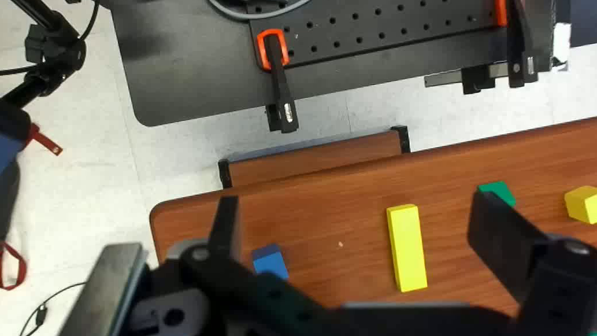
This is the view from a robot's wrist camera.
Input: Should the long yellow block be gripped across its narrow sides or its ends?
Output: Sides
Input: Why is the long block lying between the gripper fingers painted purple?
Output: The long block between the fingers is yellow, not purple.
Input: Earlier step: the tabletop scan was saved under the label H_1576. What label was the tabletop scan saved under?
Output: H_1576
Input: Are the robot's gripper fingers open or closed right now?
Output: They are open
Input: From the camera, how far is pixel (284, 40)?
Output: 17.8 inches
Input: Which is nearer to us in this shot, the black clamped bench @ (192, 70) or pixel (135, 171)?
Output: The black clamped bench @ (192, 70)
